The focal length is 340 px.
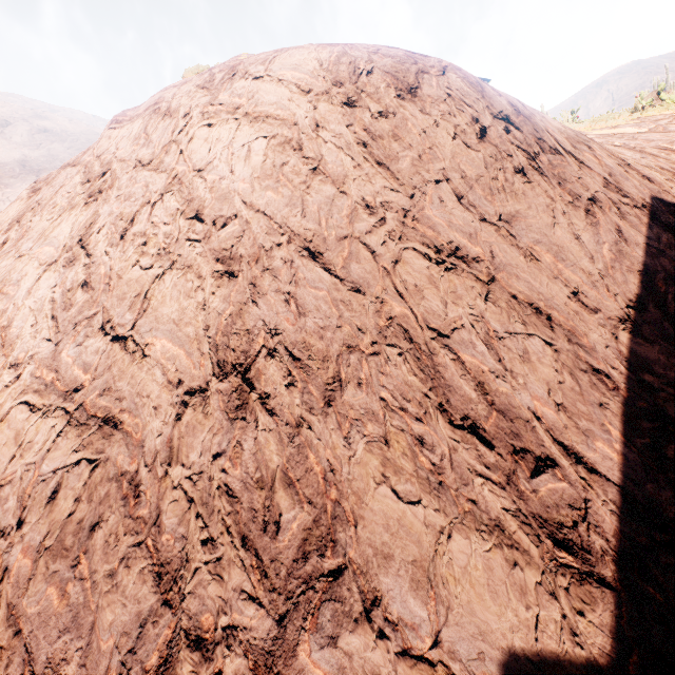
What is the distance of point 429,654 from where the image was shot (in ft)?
6.56

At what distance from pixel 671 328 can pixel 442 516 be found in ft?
10.1

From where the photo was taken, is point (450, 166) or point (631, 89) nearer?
point (450, 166)

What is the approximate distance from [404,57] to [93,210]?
17.3 ft

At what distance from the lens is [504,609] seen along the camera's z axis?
212 centimetres

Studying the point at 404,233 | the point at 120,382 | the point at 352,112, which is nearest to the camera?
the point at 120,382

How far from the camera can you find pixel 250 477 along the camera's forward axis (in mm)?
2619

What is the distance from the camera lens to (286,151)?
447cm

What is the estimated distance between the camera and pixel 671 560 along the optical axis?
7.46ft

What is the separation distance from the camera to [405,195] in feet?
13.0

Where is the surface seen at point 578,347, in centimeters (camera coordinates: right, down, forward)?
(232, 10, 325)

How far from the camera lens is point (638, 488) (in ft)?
8.33

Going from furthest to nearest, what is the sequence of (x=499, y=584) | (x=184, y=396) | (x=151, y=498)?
(x=184, y=396)
(x=151, y=498)
(x=499, y=584)

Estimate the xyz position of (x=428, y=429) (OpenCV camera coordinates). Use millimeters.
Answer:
(738, 747, 2730)

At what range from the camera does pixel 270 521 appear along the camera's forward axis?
2.44 metres

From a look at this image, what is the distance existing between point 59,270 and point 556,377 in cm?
607

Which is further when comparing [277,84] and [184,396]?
[277,84]

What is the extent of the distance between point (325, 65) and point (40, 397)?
5742 millimetres

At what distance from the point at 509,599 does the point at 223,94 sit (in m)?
7.05

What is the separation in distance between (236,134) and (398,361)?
4.10 m

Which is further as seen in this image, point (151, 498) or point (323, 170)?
point (323, 170)

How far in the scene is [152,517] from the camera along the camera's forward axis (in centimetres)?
256

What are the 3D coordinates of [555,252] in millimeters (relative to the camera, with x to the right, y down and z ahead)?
(2456, -958, 3807)
